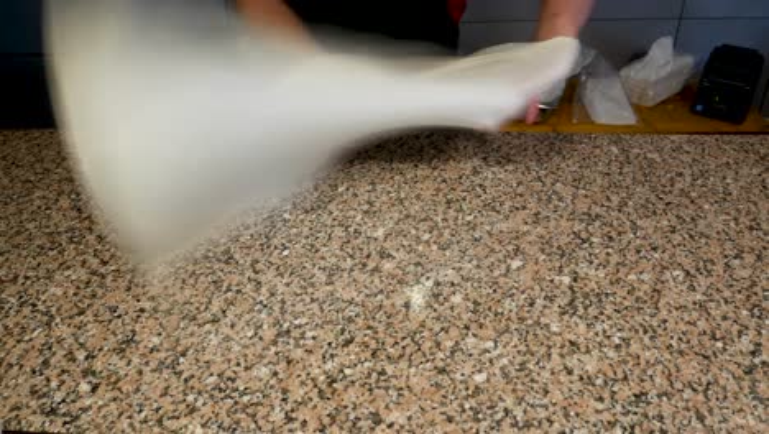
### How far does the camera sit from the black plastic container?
1.383 m

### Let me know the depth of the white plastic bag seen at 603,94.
1.461 m

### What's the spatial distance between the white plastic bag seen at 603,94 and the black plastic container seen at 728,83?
0.218 m

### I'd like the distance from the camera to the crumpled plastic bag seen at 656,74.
1.504 m

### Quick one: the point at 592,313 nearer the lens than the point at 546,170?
Yes

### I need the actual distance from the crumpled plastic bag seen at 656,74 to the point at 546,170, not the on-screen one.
0.571 m

